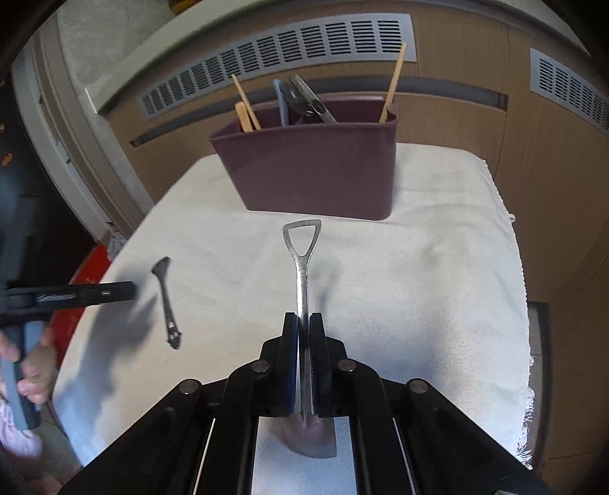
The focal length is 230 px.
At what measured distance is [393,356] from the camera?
0.14 m

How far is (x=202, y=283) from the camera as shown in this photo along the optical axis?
0.741ft

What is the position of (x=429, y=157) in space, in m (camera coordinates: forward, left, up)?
(0.282, -0.184, 0.147)

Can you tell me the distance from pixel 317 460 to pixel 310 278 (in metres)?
0.15

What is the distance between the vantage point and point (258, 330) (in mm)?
181

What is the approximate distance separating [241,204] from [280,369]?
0.844 feet

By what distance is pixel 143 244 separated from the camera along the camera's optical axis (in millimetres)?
306

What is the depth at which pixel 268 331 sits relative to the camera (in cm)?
17.9

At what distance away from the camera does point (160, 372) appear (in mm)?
169

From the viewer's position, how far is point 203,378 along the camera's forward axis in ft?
0.53

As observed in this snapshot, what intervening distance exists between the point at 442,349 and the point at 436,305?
0.04 meters

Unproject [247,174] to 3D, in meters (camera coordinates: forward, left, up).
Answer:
(0.235, 0.059, 0.089)

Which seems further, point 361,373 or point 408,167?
point 408,167

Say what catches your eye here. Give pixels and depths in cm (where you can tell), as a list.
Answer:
- cloth [419,248]: 19.3 cm
- utensil box [316,168]: 20.1 cm
- shovel-shaped steel spoon [303,263]
- vent [274,57]: 27.0 cm

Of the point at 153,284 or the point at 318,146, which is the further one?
the point at 153,284

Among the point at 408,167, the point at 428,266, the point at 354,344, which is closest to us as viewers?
the point at 354,344

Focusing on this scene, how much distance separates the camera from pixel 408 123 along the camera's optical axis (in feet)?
0.97

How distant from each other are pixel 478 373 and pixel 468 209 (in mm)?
168
